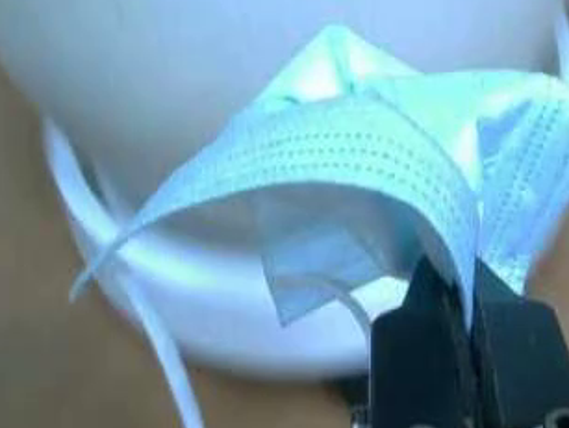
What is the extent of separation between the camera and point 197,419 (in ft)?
1.450

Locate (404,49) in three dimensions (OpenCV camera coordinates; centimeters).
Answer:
(5.4, -5.5, 26.7)

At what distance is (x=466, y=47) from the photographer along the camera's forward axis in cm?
27.6

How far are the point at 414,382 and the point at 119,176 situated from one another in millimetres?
269

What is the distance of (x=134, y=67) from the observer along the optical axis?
0.283 m

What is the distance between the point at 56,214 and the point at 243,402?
0.268 metres

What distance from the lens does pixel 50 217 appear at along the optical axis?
61.2 centimetres

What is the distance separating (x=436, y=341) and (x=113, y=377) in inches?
16.19

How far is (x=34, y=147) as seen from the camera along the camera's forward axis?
685 millimetres

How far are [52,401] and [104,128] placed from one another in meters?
0.230

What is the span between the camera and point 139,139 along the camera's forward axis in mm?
308

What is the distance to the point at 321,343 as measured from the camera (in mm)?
366

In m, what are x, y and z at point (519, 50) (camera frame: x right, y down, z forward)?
(0.121, -0.063, 0.299)

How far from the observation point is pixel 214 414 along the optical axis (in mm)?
445

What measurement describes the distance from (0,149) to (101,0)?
0.474m

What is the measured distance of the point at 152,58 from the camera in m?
0.278

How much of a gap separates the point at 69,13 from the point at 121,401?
25.2cm

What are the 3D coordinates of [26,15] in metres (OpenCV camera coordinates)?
(-0.112, -0.065, 0.296)
